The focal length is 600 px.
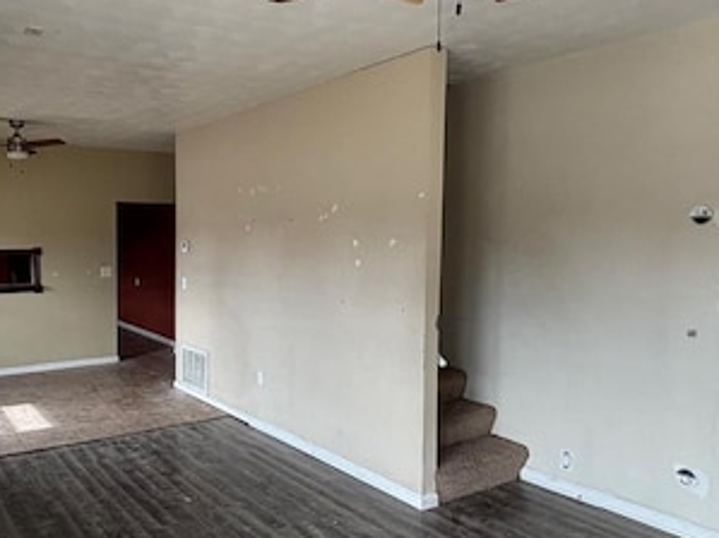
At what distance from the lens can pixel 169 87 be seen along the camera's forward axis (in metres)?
4.08

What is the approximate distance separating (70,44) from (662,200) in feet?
10.8

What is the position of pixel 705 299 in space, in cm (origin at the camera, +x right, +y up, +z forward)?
(167, -16, 349)

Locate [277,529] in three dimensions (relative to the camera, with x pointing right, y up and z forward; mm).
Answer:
(-479, -1417, 3230)

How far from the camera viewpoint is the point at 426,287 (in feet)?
11.9

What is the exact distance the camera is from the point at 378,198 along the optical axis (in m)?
3.87

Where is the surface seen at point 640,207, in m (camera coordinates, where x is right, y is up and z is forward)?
(1.45, 0.33, 3.69)

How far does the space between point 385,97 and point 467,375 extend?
2.06 meters

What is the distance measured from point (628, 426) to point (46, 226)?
576 cm

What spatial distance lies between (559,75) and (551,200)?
75 cm

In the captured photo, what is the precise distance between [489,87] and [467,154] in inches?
18.1

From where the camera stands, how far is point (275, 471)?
403 cm

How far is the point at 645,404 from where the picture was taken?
3697 millimetres

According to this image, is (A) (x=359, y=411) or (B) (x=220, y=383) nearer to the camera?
(A) (x=359, y=411)

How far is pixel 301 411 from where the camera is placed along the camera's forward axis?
4494mm

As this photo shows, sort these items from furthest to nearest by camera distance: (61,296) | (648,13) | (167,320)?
(167,320), (61,296), (648,13)

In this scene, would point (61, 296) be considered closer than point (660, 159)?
No

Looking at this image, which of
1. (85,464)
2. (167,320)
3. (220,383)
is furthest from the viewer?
(167,320)

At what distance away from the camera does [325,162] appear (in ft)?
13.9

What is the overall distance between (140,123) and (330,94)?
85.2 inches

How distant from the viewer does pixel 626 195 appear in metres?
3.74

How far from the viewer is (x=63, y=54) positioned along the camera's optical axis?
127 inches

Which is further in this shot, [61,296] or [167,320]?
[167,320]
